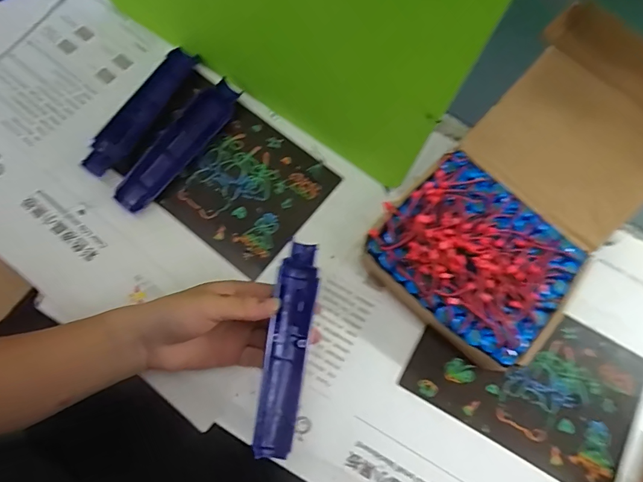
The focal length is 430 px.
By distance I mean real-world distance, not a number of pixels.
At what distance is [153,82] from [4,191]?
17.5 centimetres

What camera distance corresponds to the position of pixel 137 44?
46.6 cm

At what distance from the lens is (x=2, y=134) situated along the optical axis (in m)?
0.427

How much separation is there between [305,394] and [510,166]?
0.289 m

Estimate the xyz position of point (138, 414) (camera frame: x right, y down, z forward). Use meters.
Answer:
(-0.167, 0.159, 0.394)

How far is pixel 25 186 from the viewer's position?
1.327 feet

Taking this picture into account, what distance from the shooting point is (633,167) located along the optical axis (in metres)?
0.381

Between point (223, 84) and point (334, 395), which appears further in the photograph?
point (223, 84)

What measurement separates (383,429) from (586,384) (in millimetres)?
202

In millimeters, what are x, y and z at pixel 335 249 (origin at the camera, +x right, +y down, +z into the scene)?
(14, 8, 425)

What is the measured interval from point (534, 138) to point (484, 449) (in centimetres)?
28.8

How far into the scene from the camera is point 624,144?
1.252 ft

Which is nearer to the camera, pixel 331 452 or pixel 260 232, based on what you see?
pixel 331 452

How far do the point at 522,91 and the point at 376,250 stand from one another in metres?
0.205

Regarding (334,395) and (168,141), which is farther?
(168,141)

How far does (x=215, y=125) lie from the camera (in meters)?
0.446

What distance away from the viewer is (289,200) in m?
0.439

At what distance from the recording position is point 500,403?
39.9cm

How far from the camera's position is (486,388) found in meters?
0.402

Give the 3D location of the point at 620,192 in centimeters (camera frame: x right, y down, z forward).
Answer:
(26.8, -4.4, 38.7)

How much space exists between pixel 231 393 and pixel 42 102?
34.8 centimetres
